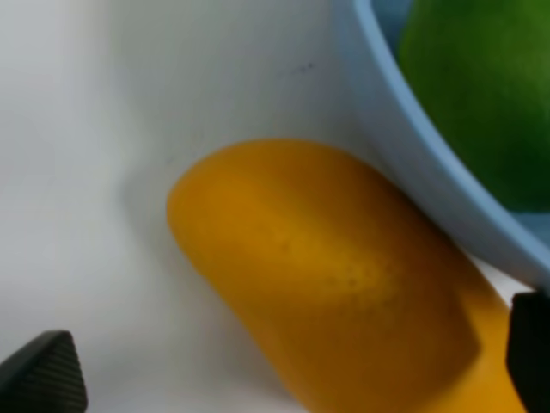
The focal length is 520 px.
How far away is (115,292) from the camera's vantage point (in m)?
0.133

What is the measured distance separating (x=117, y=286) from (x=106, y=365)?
0.019 metres

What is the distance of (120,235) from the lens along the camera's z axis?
136 mm

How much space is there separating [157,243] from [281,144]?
1.67 inches

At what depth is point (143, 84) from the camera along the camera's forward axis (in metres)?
0.145

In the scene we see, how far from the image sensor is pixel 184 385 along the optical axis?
0.432 feet

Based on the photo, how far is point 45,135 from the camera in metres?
0.139

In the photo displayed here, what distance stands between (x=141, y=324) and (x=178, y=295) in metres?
0.011

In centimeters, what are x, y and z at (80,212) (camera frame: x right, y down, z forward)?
(-5.2, 0.1, 13.6)

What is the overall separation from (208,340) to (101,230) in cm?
4.0

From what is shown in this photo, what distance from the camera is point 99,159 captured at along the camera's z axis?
0.457ft

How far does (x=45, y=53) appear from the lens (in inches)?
5.62

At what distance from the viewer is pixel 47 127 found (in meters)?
0.139

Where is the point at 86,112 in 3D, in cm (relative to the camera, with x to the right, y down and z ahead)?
(-5.2, -2.6, 14.1)

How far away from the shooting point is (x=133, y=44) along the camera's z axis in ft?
0.482

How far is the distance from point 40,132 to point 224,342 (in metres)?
0.073

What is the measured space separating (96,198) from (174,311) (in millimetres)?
36

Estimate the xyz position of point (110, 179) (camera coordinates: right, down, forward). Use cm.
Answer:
(-4.5, -0.8, 13.9)
